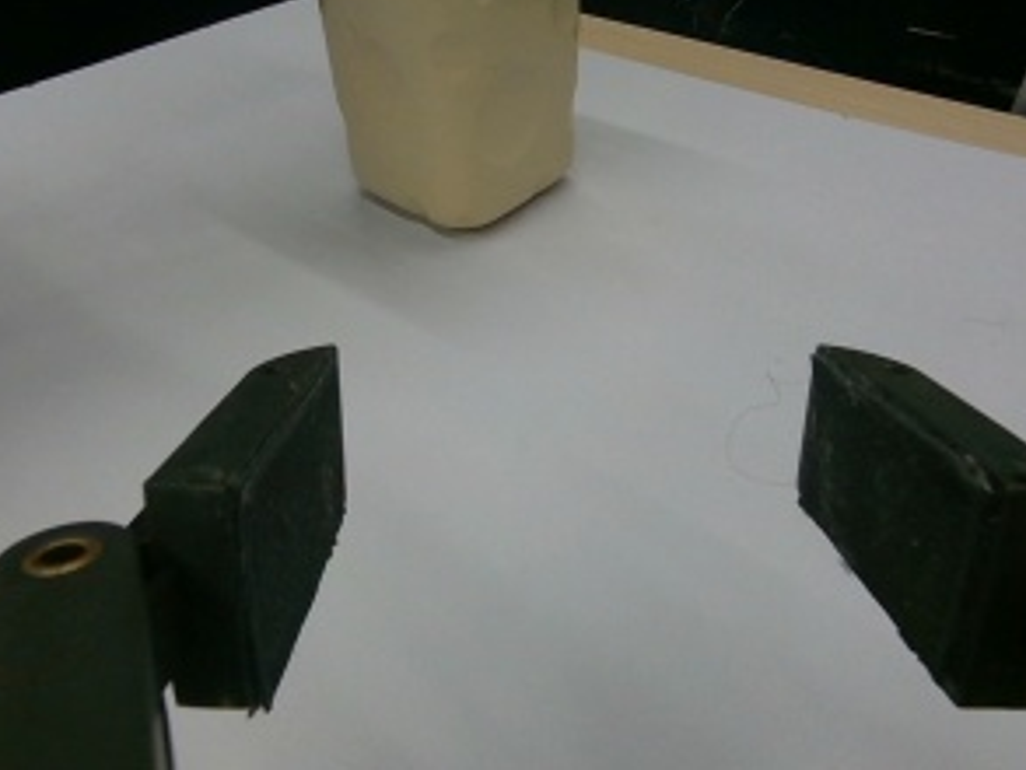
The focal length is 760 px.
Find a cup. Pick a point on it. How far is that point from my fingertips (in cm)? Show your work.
Where the fingertips would meet: at (569, 393), depth ≈ 11.2 cm
Cup: at (453, 5), depth ≈ 25.1 cm
Ahead = object depth - fingertip depth = 25.1 - 11.2 = 13.9 cm
Right of the fingertips ≈ -2.7 cm
Down from the fingertips ≈ -12.0 cm
Total distance = sqrt(ahead^2 + right^2 + down^2) = sqrt(13.9^2 + (-2.7)^2 + (-12.0)^2) = 18.6 cm
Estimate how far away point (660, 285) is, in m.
0.288
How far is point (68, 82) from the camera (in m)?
0.462
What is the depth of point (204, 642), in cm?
6.9
